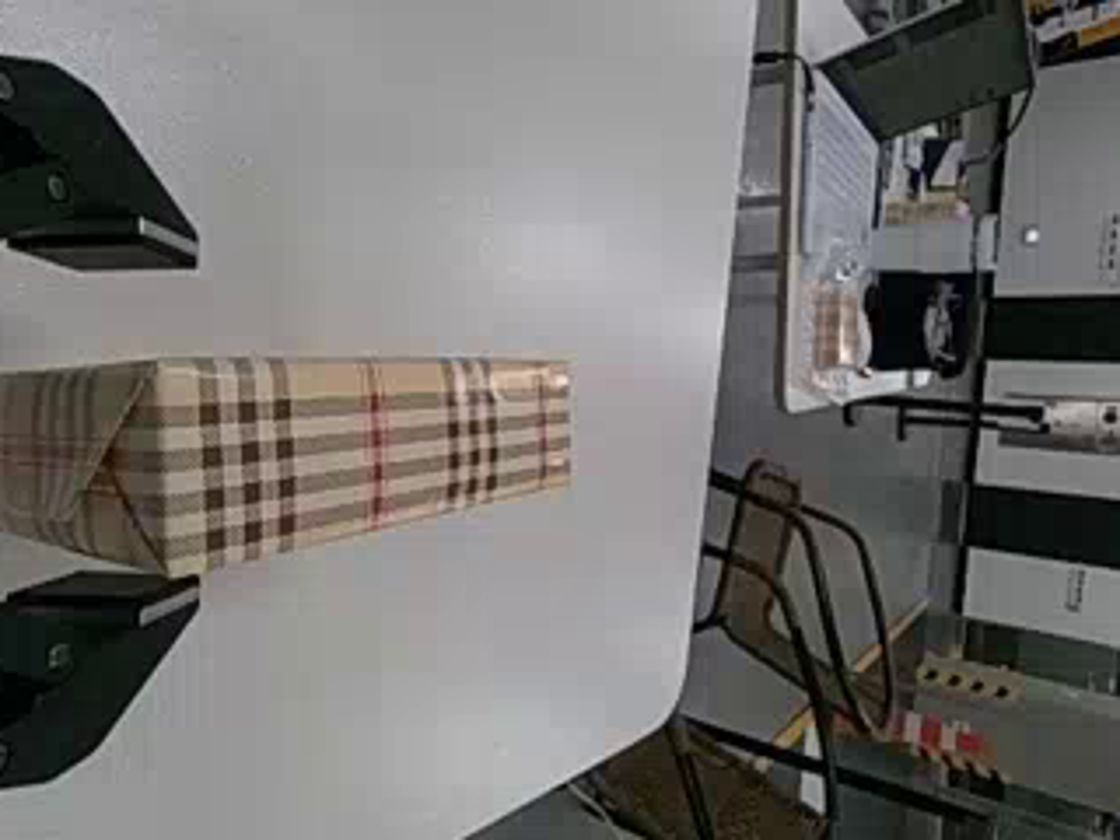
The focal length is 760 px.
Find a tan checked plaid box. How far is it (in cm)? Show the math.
Position in the image: (176, 463)
Endpoints: (235, 358), (243, 557)
Size in pixels = √((243 − 235)² + (557 − 358)²) = 199 px
Real size ≈ 3.0 cm
Depth = focal length × real size ÷ size in pixels = 760 × 3.0 ÷ 199 = 11.5 cm
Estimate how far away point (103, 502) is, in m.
0.111
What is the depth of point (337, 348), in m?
0.254
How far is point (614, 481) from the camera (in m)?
0.418
